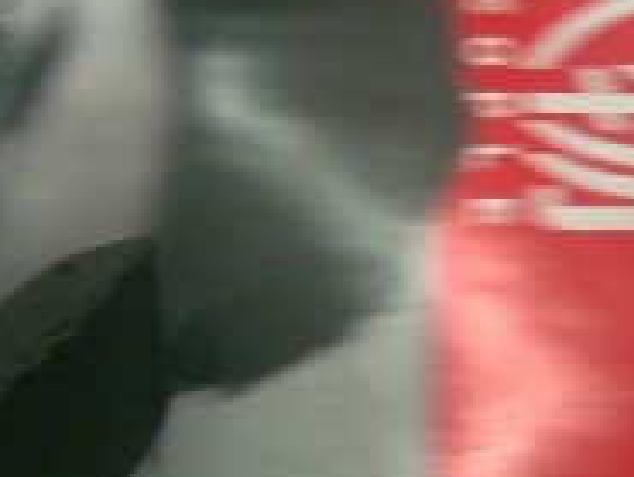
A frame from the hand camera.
Question: I need the actual distance from the magazine at pixel (604, 331) to point (567, 25), not the on-screen one. Report lengths in centimeters.
Answer: approx. 5.4cm

Question: I need the actual distance from point (471, 272) to point (193, 410), not the on-screen one. Report lengths in centimeters.
Answer: approx. 4.2cm

Question: I need the actual distance from point (330, 163) to point (323, 351), not the on-screen one. Report lengths in centimeters.
Answer: approx. 3.0cm

Question: I need the actual distance from point (135, 63) to point (303, 111), not the on-screen one. Report lengths in centimeters.
Answer: approx. 3.0cm

Question: Estimate depth: the magazine at pixel (604, 331). Report lengths in centimeters.
Answer: approx. 9.8cm

